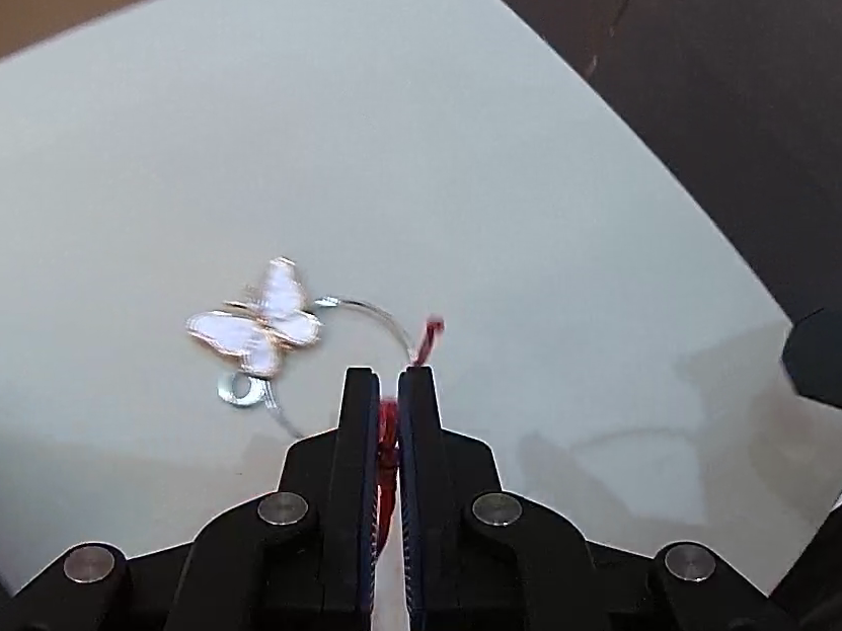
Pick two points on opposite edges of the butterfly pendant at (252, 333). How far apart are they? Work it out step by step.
True span ≈ 3.4 cm
Edge pixels: (222, 355), (305, 295)
Apparent span = √((305 - 222)² + (355 - 295)²) = 102 px
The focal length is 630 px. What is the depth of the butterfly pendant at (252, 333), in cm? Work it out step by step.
Depth = focal length × true span / apparent span = 630 × 3.4 / 102 = 21.0 cm
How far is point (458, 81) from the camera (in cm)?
26.9
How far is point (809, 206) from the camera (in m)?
0.52
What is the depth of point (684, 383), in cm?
20.9
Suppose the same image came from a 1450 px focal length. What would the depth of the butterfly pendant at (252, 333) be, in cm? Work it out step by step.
Depth = focal length × true span / apparent span = 1450 × 3.4 / 102 = 48.3 cm
